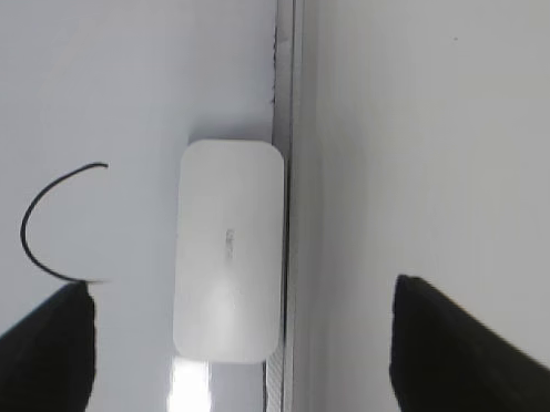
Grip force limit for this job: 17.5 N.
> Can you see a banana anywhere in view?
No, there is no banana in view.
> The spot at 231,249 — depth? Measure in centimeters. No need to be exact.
34 cm
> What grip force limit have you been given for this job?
17.5 N
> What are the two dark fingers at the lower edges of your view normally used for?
Gripping and holding objects
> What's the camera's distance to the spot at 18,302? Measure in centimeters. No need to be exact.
34 cm
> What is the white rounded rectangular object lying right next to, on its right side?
It is next to a long, straight grey strip.
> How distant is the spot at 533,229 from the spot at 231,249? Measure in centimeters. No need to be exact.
20 cm
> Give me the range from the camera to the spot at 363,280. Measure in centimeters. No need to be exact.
35 cm
